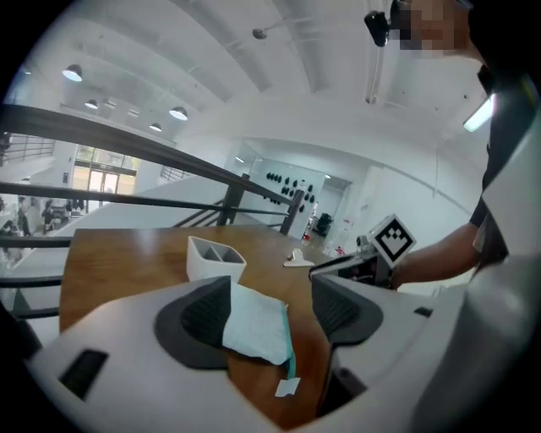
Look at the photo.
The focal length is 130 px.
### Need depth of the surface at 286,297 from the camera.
1.0 feet

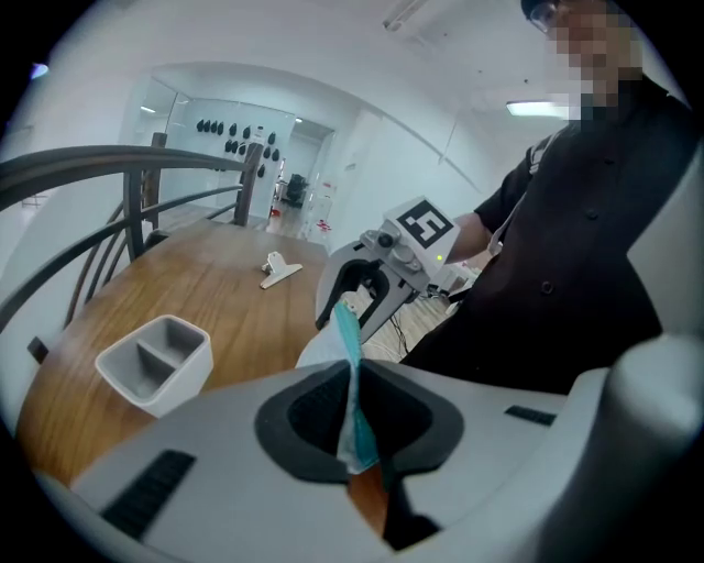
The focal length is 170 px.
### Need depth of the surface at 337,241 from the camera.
7.3 feet

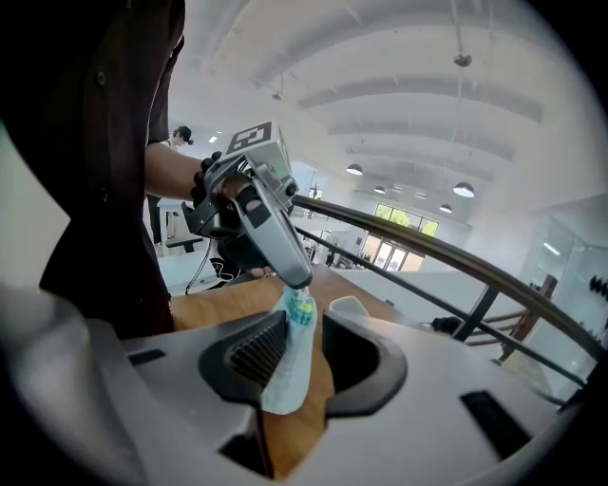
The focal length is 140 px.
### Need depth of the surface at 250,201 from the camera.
0.4 feet

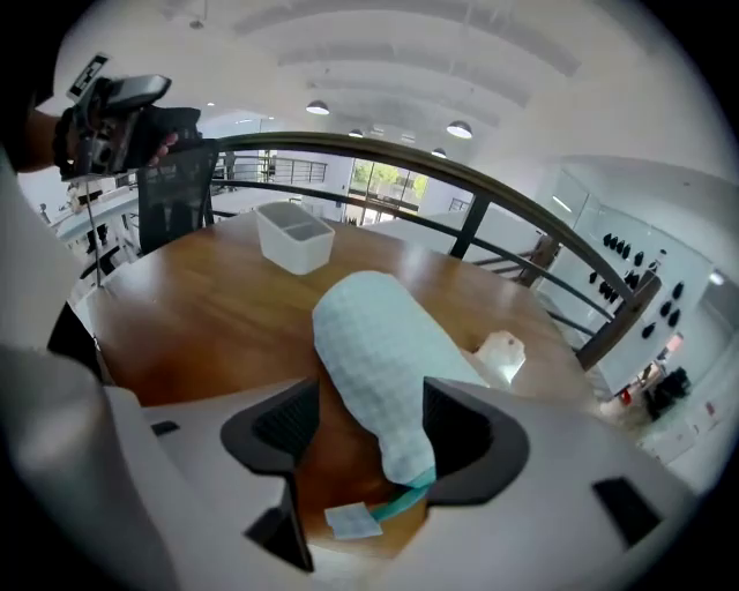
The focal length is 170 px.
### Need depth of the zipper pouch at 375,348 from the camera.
0.4 feet

